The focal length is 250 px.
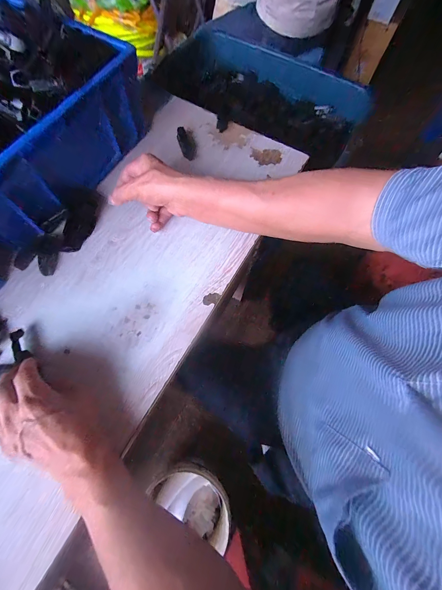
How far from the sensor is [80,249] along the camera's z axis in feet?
1.277

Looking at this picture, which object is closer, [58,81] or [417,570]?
[417,570]

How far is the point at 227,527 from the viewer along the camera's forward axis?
69.5cm

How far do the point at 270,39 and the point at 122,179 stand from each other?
3.718 feet

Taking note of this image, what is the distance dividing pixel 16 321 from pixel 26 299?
0.107 ft

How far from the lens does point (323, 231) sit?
0.303 m

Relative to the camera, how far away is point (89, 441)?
263 mm

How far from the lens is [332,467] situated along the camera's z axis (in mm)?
247

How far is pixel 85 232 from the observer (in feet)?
1.289

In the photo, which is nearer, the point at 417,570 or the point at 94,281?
the point at 417,570

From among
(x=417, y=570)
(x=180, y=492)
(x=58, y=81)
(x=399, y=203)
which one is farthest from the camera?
(x=180, y=492)

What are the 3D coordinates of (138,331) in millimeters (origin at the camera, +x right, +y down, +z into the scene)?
(-117, 52, 353)

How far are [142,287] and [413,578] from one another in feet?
1.237

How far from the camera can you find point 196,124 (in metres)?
0.500

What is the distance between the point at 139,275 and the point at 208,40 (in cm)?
75.1

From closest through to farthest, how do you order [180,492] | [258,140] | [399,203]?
[399,203] < [258,140] < [180,492]

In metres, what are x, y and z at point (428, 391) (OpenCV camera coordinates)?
(0.157, 0.073, 0.188)

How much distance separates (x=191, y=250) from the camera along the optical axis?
39.7cm

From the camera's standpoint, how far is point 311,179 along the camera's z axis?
287 mm

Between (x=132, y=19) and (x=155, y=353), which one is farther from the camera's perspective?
(x=132, y=19)

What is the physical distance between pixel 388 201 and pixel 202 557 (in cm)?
40.6

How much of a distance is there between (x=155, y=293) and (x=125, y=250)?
0.283ft

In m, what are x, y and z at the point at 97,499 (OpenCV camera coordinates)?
(-0.121, 0.201, 0.246)
